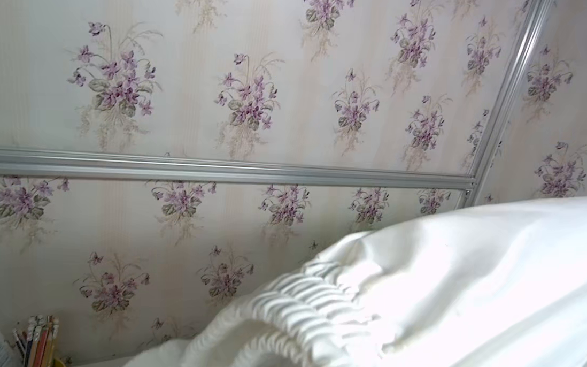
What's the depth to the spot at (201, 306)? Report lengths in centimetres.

82.3 centimetres, roughly.

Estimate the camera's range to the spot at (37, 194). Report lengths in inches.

That's 25.4 inches.

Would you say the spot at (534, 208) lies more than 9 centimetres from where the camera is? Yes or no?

yes

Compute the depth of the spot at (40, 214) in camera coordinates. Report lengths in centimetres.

About 65.6 centimetres.

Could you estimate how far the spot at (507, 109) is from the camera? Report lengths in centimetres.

Maybe 91.3 centimetres.

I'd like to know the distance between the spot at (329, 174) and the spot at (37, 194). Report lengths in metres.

Just about 0.514 metres.

